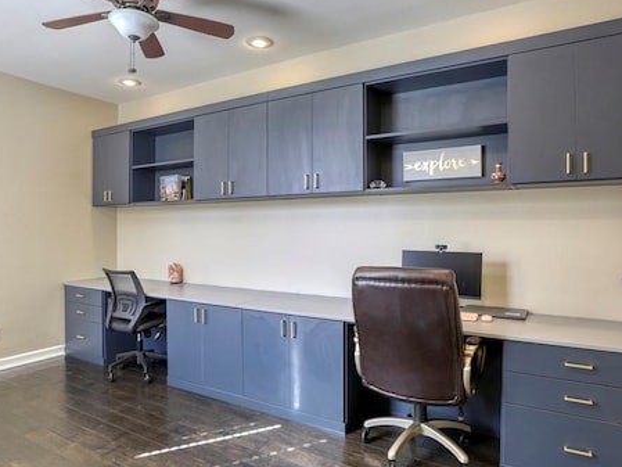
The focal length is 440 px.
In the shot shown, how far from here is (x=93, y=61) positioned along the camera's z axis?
3.76 meters

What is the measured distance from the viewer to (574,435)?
2181mm

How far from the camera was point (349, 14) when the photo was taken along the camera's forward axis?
300 cm

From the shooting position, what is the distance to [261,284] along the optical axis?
13.1 ft

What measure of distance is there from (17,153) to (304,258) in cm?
298

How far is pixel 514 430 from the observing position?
2.32 m

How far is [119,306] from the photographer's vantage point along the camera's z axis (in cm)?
384

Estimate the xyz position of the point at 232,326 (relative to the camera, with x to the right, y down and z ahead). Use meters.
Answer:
(-0.60, 0.70, 3.31)

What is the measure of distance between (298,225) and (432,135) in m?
1.35

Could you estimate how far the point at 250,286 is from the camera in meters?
4.06

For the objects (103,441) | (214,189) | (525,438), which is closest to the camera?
(525,438)

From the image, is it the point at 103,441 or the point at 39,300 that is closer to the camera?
the point at 103,441

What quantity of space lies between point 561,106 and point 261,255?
2.56m

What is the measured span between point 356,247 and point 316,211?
0.47 meters

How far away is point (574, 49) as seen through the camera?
95.8 inches

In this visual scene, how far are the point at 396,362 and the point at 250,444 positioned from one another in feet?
3.58

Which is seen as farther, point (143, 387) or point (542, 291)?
point (143, 387)

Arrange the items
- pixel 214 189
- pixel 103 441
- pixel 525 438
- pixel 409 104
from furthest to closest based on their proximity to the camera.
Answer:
1. pixel 214 189
2. pixel 409 104
3. pixel 103 441
4. pixel 525 438

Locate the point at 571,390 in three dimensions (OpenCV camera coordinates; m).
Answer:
(1.27, 0.76, 2.18)

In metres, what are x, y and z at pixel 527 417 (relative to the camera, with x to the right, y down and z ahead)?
(1.11, 0.95, 2.29)

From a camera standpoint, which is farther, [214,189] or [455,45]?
[214,189]

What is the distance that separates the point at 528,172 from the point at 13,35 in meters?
3.73

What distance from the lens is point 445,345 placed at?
7.28 feet
